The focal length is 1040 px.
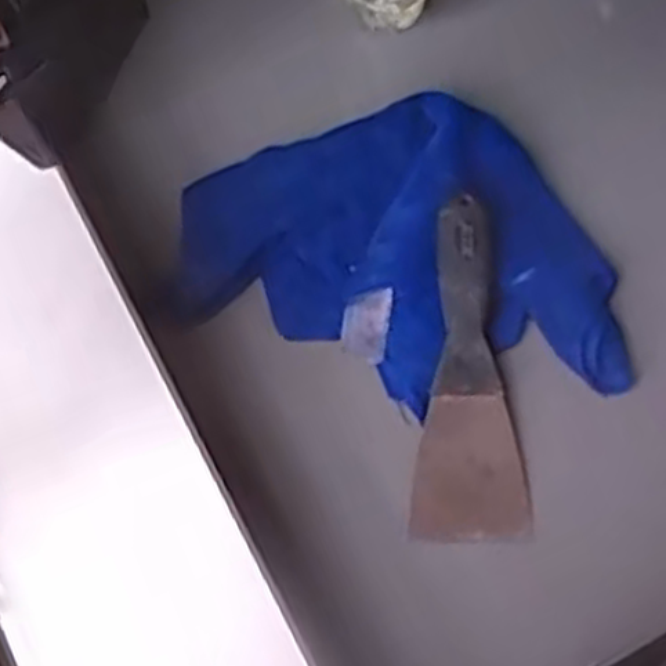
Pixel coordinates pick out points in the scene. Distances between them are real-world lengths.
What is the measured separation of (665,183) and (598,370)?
25.9 centimetres

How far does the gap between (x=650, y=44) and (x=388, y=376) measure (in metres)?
0.359

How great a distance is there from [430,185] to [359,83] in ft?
0.450

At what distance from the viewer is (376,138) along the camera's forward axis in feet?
2.231

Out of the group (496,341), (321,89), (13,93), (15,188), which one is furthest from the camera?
(321,89)

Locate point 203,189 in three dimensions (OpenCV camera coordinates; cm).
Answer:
(-8.3, -9.2, 67.6)

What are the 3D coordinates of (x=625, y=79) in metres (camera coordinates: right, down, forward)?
(0.223, -0.193, 0.804)

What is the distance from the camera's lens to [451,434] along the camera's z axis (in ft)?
2.033

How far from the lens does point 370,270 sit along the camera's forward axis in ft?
2.129

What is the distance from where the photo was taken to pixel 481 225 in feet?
2.089

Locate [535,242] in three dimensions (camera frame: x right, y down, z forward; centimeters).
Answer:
(12.6, -5.6, 65.1)

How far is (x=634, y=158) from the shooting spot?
81.9 centimetres

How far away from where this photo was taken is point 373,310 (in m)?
0.634

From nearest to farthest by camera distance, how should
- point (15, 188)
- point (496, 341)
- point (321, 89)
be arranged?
1. point (15, 188)
2. point (496, 341)
3. point (321, 89)

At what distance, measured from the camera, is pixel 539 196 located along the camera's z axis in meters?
0.669

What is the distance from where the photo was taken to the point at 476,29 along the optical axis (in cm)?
76.7

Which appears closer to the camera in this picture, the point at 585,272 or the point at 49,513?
the point at 49,513

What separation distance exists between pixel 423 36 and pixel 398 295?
0.225 meters

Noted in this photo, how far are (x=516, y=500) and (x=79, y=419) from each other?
258 mm

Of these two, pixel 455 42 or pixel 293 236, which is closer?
pixel 293 236

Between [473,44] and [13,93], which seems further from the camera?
[473,44]

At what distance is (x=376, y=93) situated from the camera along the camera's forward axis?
0.769 meters

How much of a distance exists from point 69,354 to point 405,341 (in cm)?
20.0
